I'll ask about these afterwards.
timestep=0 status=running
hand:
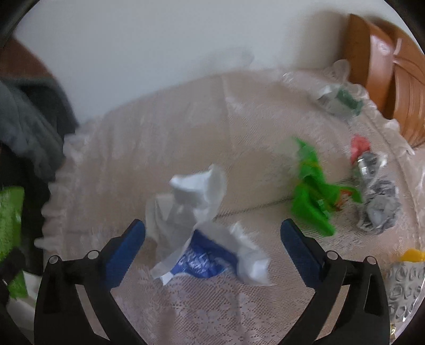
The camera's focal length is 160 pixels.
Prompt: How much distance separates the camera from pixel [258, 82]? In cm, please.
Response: 26.6

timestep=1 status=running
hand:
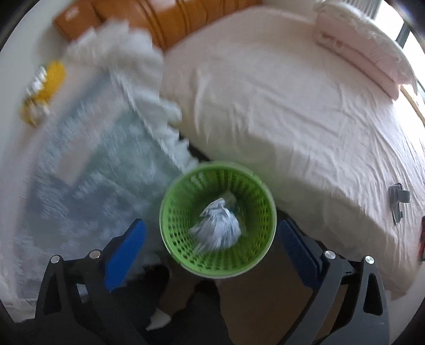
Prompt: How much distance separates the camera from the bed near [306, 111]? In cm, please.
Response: 43.5

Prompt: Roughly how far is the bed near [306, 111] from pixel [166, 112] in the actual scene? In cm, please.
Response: 42.7

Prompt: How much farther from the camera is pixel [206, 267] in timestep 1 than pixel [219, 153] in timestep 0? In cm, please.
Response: 15.5

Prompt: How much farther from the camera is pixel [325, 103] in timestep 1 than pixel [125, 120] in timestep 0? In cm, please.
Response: 15.9

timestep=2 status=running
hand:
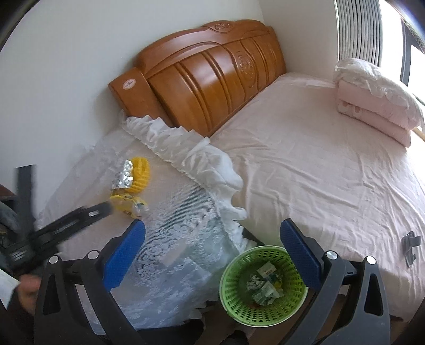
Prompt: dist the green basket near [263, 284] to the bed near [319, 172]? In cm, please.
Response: 50.4

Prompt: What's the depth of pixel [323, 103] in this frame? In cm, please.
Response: 84.8

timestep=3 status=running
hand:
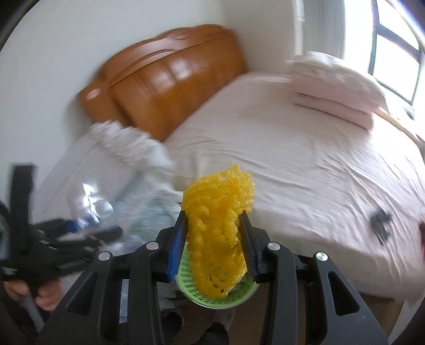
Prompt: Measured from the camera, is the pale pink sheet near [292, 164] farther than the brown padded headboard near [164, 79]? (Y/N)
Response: N

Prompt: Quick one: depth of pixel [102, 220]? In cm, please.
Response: 29.0

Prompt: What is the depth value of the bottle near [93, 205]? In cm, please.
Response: 30.4

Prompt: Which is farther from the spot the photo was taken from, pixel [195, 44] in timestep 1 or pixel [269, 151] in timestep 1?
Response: pixel [195, 44] in timestep 1

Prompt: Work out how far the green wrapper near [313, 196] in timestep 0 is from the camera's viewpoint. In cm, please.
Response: 11.9

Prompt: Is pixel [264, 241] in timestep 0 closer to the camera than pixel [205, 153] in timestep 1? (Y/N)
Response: Y

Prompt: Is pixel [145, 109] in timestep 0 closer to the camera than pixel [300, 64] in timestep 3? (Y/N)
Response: Y

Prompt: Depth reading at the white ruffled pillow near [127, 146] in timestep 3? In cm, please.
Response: 39.0

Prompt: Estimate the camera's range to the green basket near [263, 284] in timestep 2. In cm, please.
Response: 51.2

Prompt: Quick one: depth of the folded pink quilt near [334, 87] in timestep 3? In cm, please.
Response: 65.4

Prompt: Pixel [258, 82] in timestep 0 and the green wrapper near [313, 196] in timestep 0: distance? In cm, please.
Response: 24.1

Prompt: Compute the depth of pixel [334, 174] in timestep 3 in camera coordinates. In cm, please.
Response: 58.0

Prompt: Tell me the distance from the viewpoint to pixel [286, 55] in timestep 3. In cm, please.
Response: 112.7

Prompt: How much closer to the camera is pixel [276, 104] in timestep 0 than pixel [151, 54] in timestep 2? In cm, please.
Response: 30.4

